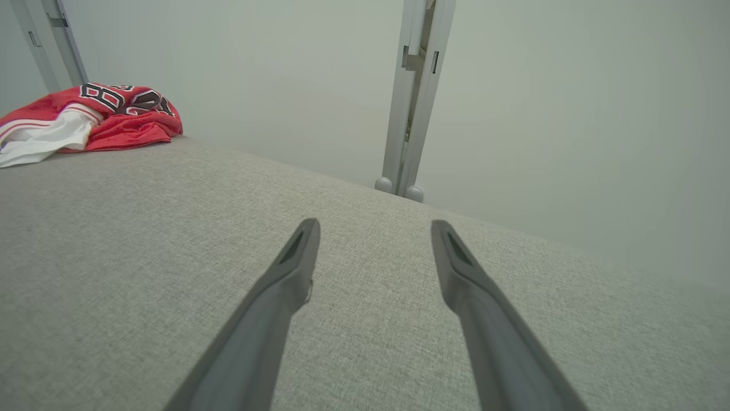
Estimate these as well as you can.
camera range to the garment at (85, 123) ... 34 cm
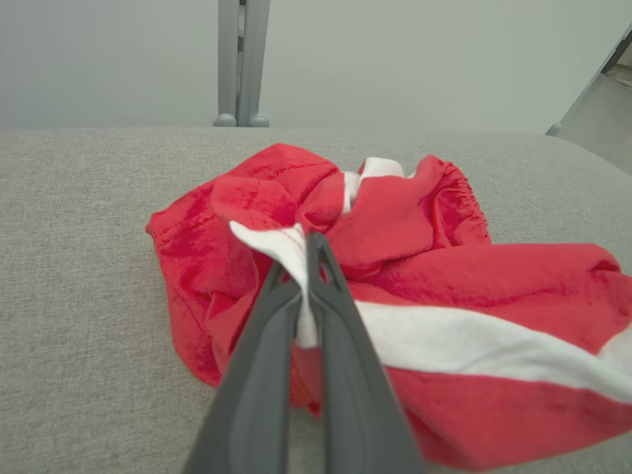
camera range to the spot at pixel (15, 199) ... 19 cm
